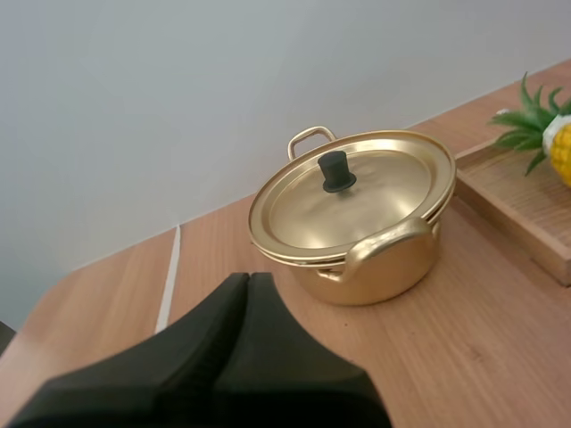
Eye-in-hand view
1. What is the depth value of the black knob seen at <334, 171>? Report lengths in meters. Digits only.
0.267
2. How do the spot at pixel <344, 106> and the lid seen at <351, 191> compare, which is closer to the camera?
lid seen at <351, 191>
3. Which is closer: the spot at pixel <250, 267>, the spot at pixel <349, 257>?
spot at pixel <349, 257>
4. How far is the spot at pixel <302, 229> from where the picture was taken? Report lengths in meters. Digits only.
0.262
